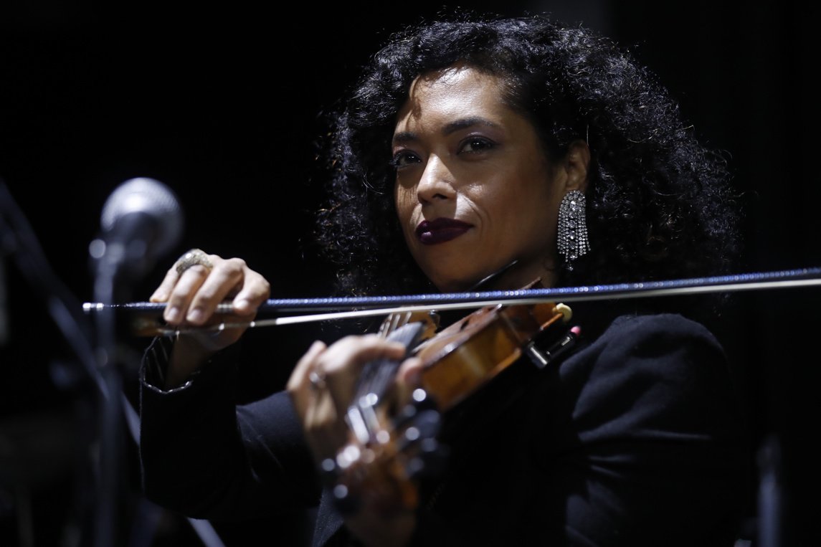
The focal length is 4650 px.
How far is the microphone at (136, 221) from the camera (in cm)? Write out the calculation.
Edges: (163, 183), (129, 274)
Actual span across the view ~ 8.0 cm
Apparent span = sqrt((163 - 129)**2 + (274 - 183)**2) = 97 px
Distance from the camera = focal length * actual span / apparent span = 4650 * 8.0 / 97 = 383.5 cm
